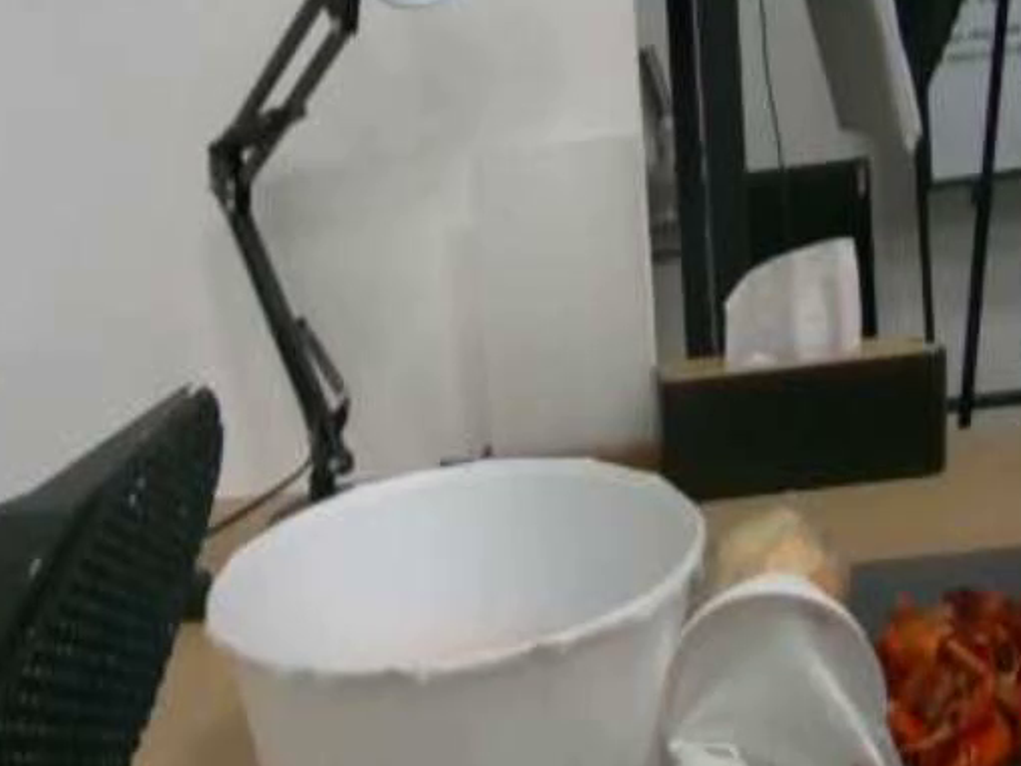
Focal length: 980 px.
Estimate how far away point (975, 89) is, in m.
2.559
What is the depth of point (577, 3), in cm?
85.5
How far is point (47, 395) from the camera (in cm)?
93.0
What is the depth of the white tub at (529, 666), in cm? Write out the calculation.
Actual size ~ 17.6 cm
Endpoints: (259, 760), (686, 612)
Size in pixels = sqrt((686 - 259)**2 + (760 - 612)**2) = 452 px
Depth = focal length * actual size / size in pixels = 980 * 17.6 / 452 = 38.2 cm
